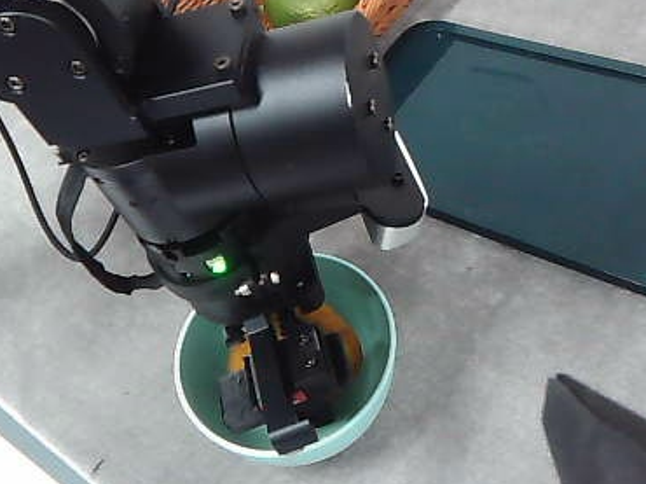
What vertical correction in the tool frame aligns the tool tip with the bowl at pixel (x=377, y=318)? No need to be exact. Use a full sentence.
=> The up/down offset of the bowl at pixel (x=377, y=318) from the tool axis, in the gripper's frame, is 5 inches down.
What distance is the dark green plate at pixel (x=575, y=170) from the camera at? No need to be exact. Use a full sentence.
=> The photo places the dark green plate at a depth of 19 inches.
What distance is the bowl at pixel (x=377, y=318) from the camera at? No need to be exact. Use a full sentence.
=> The photo places the bowl at a depth of 16 inches.
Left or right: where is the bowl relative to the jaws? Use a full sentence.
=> The side of the gripper that the bowl is on is the right.
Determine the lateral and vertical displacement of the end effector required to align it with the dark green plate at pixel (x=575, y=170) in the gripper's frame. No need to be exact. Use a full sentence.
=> The in-plane displacement from the gripper axis to the dark green plate at pixel (x=575, y=170) amounts to 8 inches right and 3 inches down.
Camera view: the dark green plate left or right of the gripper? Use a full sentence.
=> The side of the gripper that the dark green plate is on is the right.
